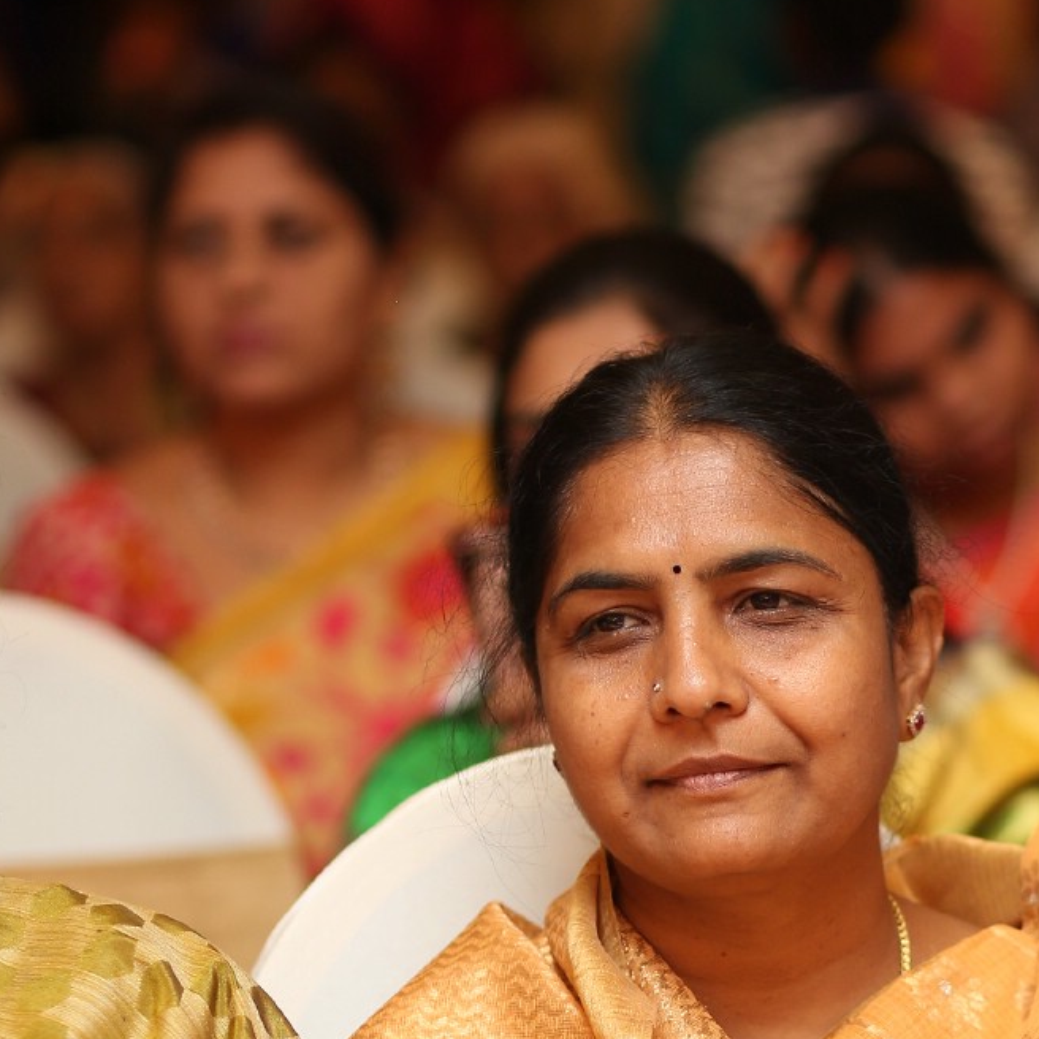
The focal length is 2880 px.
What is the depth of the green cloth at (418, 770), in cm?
294.9
